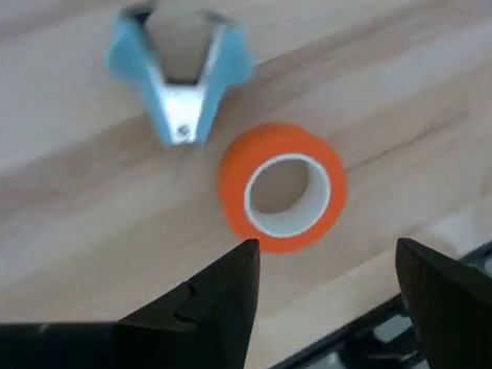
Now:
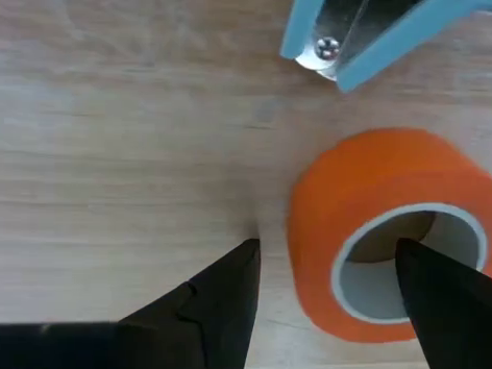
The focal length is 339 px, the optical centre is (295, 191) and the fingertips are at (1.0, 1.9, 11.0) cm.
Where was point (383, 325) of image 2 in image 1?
[303, 233]
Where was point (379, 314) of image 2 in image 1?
[296, 228]
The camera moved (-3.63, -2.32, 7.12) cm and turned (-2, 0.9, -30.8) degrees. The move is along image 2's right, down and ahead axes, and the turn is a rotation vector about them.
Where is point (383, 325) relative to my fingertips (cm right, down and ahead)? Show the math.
In image 1: (303, 233)
Lens distortion: small
Corrected for the turn = (303, 233) rotated by (2, -0.9, 30.8) degrees = (278, 218)
Disparity in y = 218 − 325 = -107 px
Pixels from centre = 218 − 191 = 27 px
Depth = (focal length × move down − pixels from centre × move ahead) ÷ disparity = (339 × (-2.32) − 27 × 7.12) ÷ (-107) = (-786.48 − 192.24) ÷ (-107) = -978.72 ÷ (-107) = 9.1 cm
Right of the camera = (x − centre x) × depth ÷ focal length = (383 − 295) × 9.1 ÷ 339 = 2.4 cm
Down from the camera = (y − centre y) × depth ÷ focal length = (325 − 191) × 9.1 ÷ 339 = 3.6 cm
From the fingertips = (right, down, depth) − fingertips = (2.4, 3.6, 9.1) − (1.0, 1.9, 11.0) = (1.4, 1.7, -1.9) cm
Between the fingers? maybe
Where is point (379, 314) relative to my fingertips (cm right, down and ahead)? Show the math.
In image 1: (296, 228)
Lens distortion: small
Corrected for the turn = (296, 228) rotated by (2, -0.9, 30.8) degrees = (275, 211)
Disparity in x = 275 − 379 = -104 px
Pixels from centre = 275 − 295 = -20 px
Depth = (focal length × move right − pixels from centre × move ahead) ÷ disparity = (339 × (-3.63) − (-20) × 7.12) ÷ (-104) = (-1230.57 − (-142.4)) ÷ (-104) = -1088.17 ÷ (-104) = 10.5 cm
Right of the camera = (x − centre x) × depth ÷ focal length = (379 − 295) × 10.5 ÷ 339 = 2.6 cm
Down from the camera = (y − centre y) × depth ÷ focal length = (314 − 191) × 10.5 ÷ 339 = 3.8 cm
From the fingertips = (right, down, depth) − fingertips = (2.6, 3.8, 10.5) − (1.0, 1.9, 11.0) = (1.6, 1.9, -0.5) cm
Between the fingers? maybe
